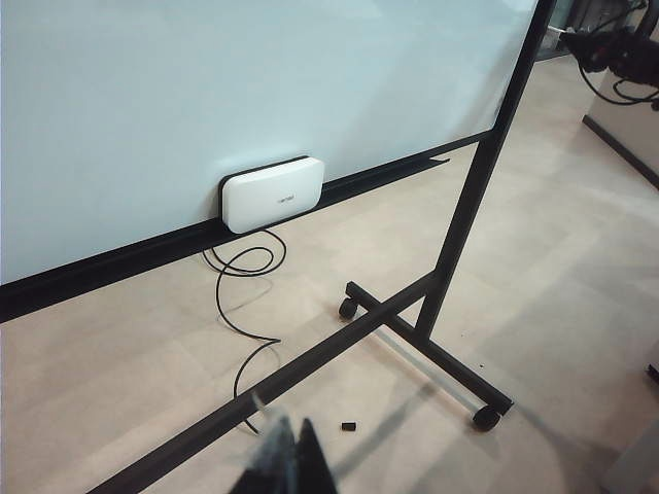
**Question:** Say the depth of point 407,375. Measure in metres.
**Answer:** 1.232 metres

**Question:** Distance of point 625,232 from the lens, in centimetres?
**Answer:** 204.3 centimetres

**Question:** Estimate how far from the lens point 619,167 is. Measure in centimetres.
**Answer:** 267.8 centimetres

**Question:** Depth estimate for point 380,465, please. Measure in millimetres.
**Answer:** 1018 millimetres

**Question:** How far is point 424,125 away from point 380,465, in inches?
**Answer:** 28.8 inches

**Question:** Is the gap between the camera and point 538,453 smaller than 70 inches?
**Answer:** yep

